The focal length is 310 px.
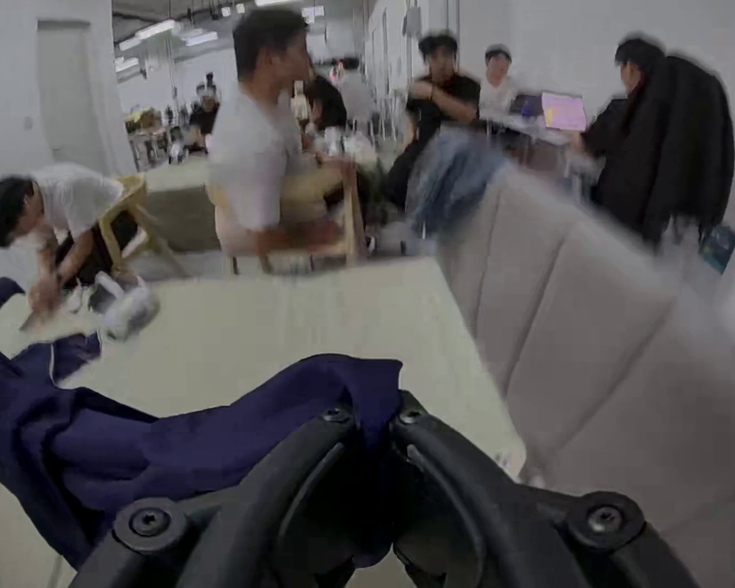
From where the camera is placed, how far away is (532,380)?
357 millimetres

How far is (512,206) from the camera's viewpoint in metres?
0.349

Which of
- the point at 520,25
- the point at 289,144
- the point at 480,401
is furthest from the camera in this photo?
the point at 520,25

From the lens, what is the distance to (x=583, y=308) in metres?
0.251

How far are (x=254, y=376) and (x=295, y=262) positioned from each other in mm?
505

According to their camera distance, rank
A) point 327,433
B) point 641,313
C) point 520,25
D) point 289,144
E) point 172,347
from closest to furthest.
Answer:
point 327,433, point 641,313, point 172,347, point 289,144, point 520,25

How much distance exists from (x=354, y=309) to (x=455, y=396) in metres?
0.310

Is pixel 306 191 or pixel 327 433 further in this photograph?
pixel 306 191

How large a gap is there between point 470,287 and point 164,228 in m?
1.960

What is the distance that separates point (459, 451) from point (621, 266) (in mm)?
239

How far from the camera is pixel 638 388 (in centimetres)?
18.8

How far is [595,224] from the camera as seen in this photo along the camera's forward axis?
0.781ft

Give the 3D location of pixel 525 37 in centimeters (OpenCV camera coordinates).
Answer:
(114.7, -182.7, 153.0)

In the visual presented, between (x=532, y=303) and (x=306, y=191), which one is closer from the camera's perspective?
(x=532, y=303)

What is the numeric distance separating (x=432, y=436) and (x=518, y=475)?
45.5cm

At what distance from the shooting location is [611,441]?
218 mm

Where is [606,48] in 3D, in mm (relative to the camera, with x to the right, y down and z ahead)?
(1260, -1248, 945)

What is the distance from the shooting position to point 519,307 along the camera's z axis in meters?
0.366

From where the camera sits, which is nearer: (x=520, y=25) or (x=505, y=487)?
(x=505, y=487)

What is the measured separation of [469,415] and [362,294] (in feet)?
1.280

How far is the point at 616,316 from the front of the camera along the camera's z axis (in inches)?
8.28

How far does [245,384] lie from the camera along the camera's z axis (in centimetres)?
57.0

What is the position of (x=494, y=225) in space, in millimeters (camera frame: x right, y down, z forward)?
(174, -90, 396)
